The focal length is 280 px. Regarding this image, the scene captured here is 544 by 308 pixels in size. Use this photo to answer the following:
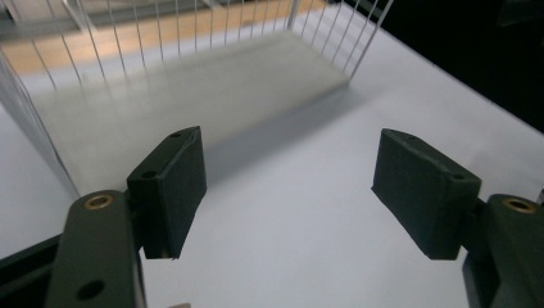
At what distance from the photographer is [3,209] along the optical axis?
230 mm

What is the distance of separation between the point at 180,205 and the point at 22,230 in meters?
0.23

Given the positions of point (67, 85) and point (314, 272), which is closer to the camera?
point (314, 272)

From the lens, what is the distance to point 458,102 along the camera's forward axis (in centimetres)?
49.3

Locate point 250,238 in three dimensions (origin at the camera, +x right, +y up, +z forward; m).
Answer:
(-0.020, -0.079, 0.263)

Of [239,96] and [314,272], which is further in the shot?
[239,96]

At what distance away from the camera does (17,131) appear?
0.27 meters

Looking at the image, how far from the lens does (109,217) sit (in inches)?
2.51

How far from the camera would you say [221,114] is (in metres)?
0.33

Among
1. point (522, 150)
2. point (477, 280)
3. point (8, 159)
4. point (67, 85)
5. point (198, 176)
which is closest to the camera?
point (477, 280)

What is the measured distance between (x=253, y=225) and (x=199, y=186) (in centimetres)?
18.1

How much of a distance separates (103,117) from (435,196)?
314mm

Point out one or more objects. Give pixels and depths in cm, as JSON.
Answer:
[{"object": "basket", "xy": [194, 77], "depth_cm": 36.0}]

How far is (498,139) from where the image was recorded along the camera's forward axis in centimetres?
44.9

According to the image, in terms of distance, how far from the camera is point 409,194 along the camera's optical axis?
88mm

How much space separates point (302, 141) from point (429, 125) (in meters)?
0.22

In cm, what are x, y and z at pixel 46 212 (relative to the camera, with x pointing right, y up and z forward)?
(-19.3, -5.0, 23.6)

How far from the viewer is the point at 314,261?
0.863 ft
